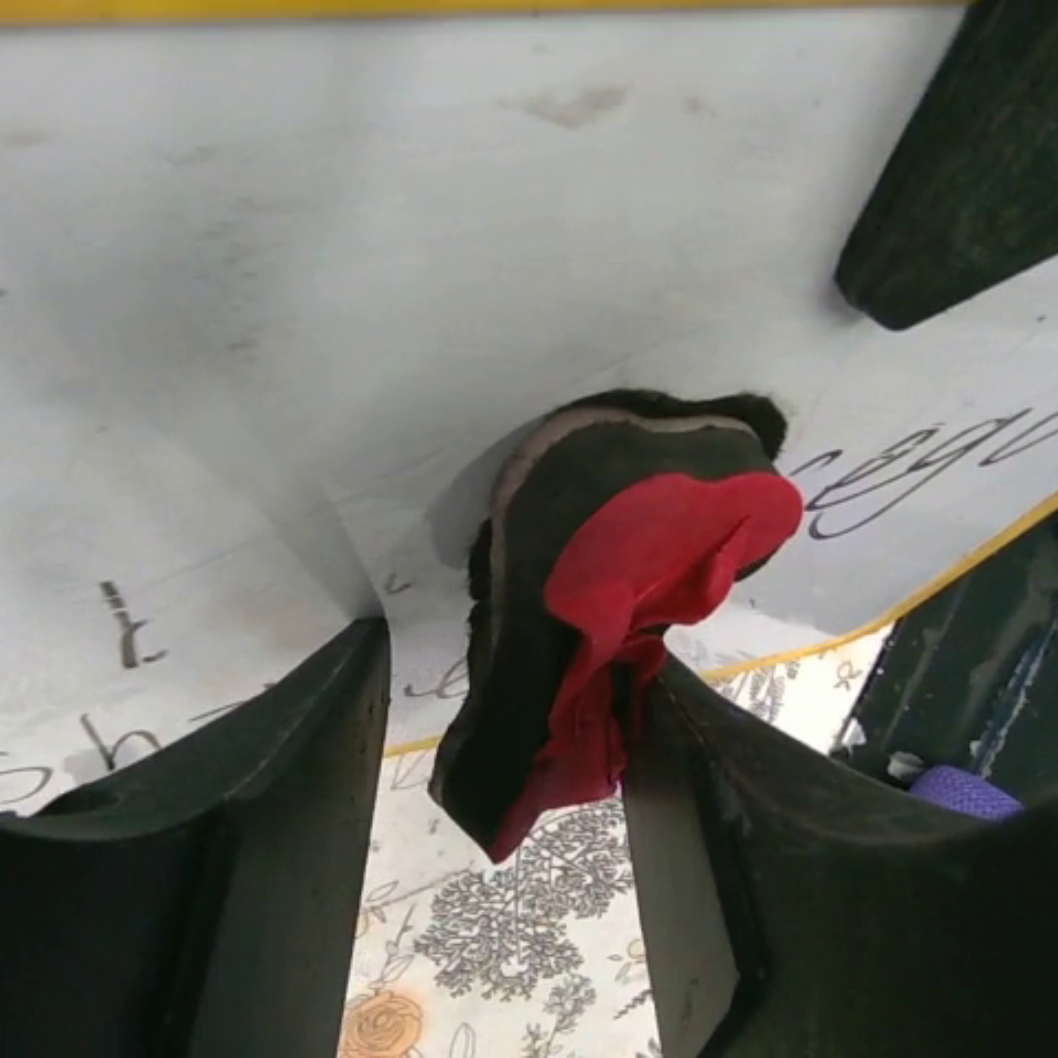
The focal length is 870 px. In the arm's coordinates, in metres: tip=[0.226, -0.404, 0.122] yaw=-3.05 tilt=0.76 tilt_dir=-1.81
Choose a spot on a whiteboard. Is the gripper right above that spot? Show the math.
Whiteboard: pixel (258, 289)
Going straight down, the gripper lands at: (497, 641)
Error right in the picture ≈ -0.038 m
Error up in the picture ≈ 0.052 m
Picture right, in the arm's axes = (cos(yaw), sin(yaw)) = (cos(-3.05), sin(-3.05)) = (-0.996, -0.091)
Picture up, in the arm's axes = (-sin(yaw), cos(yaw)) = (0.091, -0.996)
Move = error right · picture right + error up · picture up = -0.038 · (-0.996, -0.091) + 0.052 · (0.091, -0.996) = (0.043, -0.048) m
Goal = tip + move = (0.226, -0.404) + (0.043, -0.048) = (0.269, -0.452) m
Distance to move = √(0.043² + (-0.048)²) = 0.064 m
Lined up (within 0.02 m)? 0.064 ≥ 0.02, so no
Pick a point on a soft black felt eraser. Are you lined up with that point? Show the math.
Soft black felt eraser: pixel (646, 576)
Going straight down, the gripper lands at: (497, 641)
Error right in the picture ≈ 0.006 m
Error up in the picture ≈ 0.021 m
Picture right, in the arm's axes = (cos(yaw), sin(yaw)) = (cos(-3.05), sin(-3.05)) = (-0.996, -0.091)
Picture up, in the arm's axes = (-sin(yaw), cos(yaw)) = (0.091, -0.996)
Move = error right · picture right + error up · picture up = 0.006 · (-0.996, -0.091) + 0.021 · (0.091, -0.996) = (-0.004, -0.021) m
Goal = tip + move = (0.226, -0.404) + (-0.004, -0.021) = (0.222, -0.425) m
Distance to move = √((-0.004)² + (-0.021)²) = 0.021 m
Lined up (within 0.02 m)? 0.021 ≥ 0.02, so no
